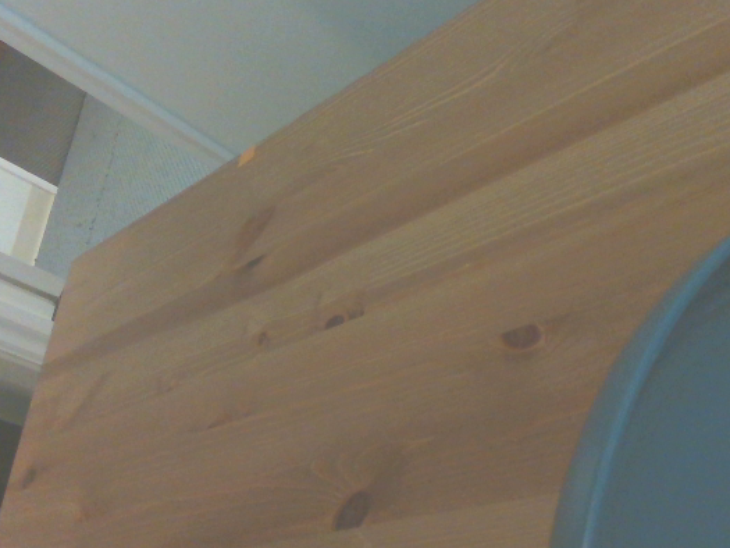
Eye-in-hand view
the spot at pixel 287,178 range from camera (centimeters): 69.4
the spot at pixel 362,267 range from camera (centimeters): 56.9
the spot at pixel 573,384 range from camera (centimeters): 40.8
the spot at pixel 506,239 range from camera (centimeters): 48.2
